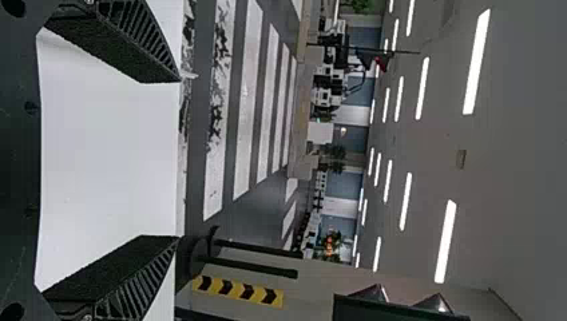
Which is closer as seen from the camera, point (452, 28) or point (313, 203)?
point (452, 28)

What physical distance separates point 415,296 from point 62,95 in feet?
9.683

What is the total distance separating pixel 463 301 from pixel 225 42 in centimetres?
312.4

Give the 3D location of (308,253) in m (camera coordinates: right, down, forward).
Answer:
(0.784, 3.013, 9.247)

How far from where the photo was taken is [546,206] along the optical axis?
86.51 inches

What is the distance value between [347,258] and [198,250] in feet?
38.388

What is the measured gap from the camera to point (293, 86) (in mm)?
6175

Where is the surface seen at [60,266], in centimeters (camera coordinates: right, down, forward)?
(-29.9, 14.5, 38.5)

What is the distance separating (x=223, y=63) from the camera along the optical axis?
262.6cm

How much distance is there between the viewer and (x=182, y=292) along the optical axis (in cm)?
234.7

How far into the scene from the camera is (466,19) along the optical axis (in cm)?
421.8

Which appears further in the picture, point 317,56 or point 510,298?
point 317,56

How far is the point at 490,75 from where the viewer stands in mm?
3293

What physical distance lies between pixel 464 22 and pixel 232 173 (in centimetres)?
405.4

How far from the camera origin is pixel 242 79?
10.279 ft

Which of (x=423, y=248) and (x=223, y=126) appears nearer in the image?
(x=223, y=126)

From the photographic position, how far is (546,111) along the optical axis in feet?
7.605

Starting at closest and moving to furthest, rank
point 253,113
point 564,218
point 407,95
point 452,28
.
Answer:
point 564,218 < point 253,113 < point 452,28 < point 407,95

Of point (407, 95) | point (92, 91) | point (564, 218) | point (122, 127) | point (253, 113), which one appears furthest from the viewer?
point (407, 95)

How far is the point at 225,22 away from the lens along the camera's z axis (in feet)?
8.353

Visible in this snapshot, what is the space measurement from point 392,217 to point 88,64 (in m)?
7.711

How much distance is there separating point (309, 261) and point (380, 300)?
1408mm

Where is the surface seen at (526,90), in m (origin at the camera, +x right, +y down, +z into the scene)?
(2.201, -0.626, 2.606)
